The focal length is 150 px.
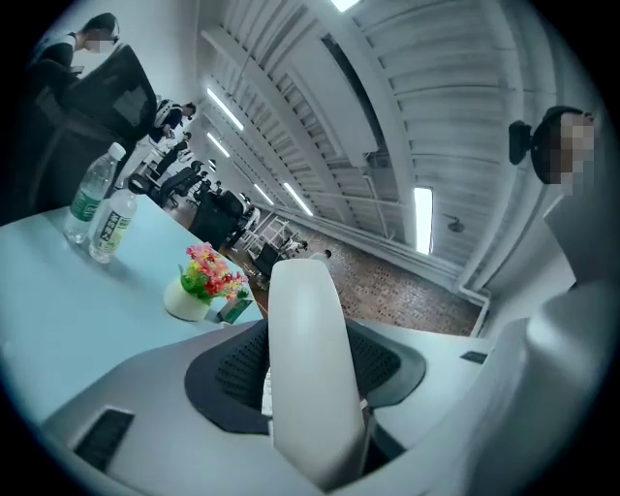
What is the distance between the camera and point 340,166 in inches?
106.92

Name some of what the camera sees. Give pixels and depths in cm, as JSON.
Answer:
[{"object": "handset", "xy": [308, 358], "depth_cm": 7.7}]

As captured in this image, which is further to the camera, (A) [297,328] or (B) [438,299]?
(B) [438,299]

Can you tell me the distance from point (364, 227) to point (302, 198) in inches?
85.29

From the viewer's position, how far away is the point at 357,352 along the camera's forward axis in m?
0.078

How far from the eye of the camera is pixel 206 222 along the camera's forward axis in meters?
1.150

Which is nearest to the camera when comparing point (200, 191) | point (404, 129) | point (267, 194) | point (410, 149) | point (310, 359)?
point (310, 359)

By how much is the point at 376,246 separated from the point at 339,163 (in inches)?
80.98

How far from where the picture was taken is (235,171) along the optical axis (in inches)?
181.04

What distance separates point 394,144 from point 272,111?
213.1 cm

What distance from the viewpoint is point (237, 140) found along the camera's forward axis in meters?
3.922

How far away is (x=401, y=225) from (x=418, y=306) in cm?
167.7

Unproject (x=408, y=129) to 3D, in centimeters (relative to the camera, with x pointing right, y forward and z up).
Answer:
(119.0, 128.4, 141.1)

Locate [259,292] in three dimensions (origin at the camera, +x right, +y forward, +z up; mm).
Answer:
(-1199, 3278, -1098)

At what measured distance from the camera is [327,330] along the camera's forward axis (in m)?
0.091

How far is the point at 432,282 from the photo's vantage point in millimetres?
2442

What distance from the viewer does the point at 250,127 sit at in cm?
311.2

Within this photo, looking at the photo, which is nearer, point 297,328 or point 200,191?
point 297,328
